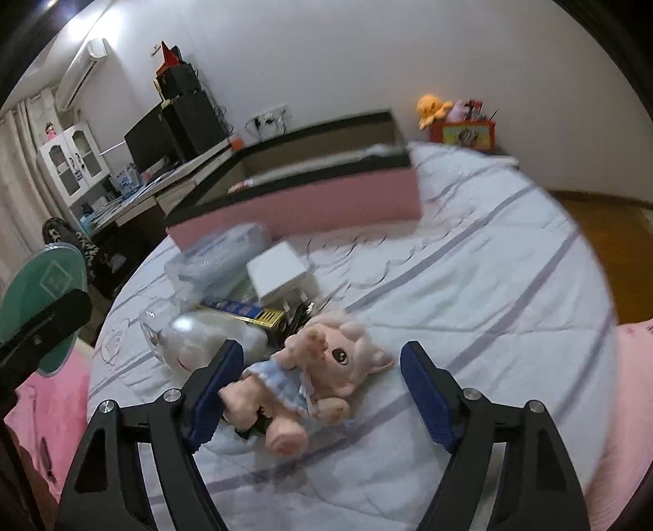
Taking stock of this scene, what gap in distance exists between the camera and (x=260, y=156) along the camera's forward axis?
39.9 centimetres

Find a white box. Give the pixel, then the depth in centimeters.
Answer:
[279, 275], 16.1 centimeters

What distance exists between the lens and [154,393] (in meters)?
0.14

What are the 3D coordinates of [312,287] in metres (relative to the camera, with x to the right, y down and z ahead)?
(-0.006, 0.005, 0.164)

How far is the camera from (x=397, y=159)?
164 millimetres

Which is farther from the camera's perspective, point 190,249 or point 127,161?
point 127,161

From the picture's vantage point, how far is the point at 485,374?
3.66 inches

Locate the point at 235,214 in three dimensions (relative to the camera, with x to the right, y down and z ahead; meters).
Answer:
(-0.081, -0.062, 0.225)

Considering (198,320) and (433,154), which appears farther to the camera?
(433,154)

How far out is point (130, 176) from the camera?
1546 mm

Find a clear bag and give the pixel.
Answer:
(196, 342)

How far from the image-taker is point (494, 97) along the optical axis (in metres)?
0.82

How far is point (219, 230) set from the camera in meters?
0.22

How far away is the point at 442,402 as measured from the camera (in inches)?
2.63

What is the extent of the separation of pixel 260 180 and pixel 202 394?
372mm

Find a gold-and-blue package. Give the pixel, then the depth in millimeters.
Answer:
[245, 312], 152 millimeters

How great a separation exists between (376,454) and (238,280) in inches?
5.66

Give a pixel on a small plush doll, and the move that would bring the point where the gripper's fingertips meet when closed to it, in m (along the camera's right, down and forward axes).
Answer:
(310, 375), offset (-0.005, 0.001, -0.036)

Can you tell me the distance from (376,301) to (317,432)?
0.264ft

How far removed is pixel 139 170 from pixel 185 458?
2.02 meters

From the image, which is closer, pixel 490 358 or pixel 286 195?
pixel 490 358
